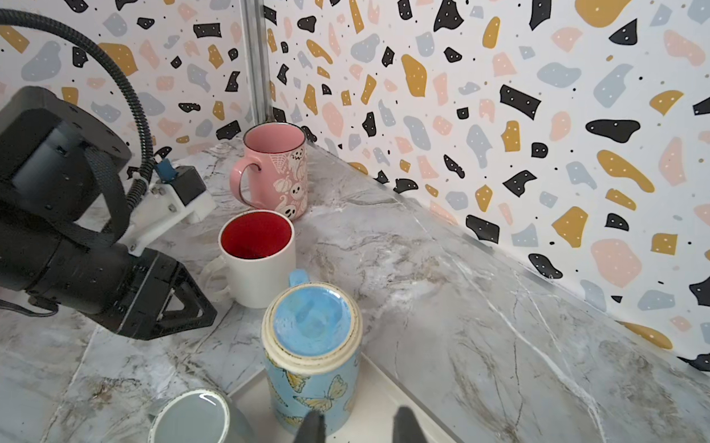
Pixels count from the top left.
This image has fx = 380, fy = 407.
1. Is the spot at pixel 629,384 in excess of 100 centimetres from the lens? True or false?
False
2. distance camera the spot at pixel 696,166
~38.8 centimetres
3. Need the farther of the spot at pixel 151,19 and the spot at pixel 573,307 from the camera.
The spot at pixel 151,19
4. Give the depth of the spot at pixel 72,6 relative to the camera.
~55.2 centimetres
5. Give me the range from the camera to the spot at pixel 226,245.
~44.4 centimetres
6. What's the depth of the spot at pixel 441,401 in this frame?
~39.7 centimetres
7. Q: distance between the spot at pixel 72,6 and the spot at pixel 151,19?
~10.9 centimetres
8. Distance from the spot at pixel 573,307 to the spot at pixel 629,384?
~10.0 centimetres
